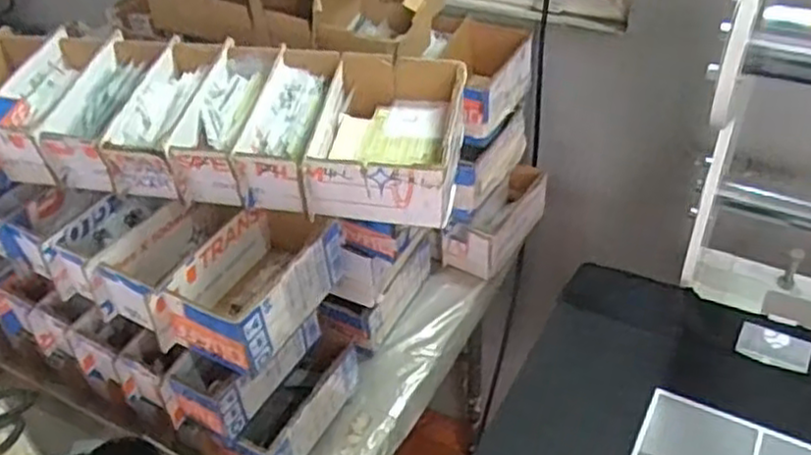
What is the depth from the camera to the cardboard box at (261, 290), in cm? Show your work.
Edge pixels: (324, 217), (199, 350)
Actual size parallel to the image plane ≈ 17.3 cm
Size in pixels = sqrt((324 - 199)^2 + (350 - 217)^2) = 183 px
Focal length ≈ 710 px
Distance from the camera = focal length * actual size / size in pixels = 710 * 17.3 / 183 = 67.1 cm
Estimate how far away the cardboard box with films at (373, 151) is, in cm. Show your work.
Edge pixels: (383, 55), (383, 223)
Actual size parallel to the image plane ≈ 16.4 cm
Size in pixels = 223 - 55 = 168 px
Distance from the camera = focal length * actual size / size in pixels = 710 * 16.4 / 168 = 69.3 cm
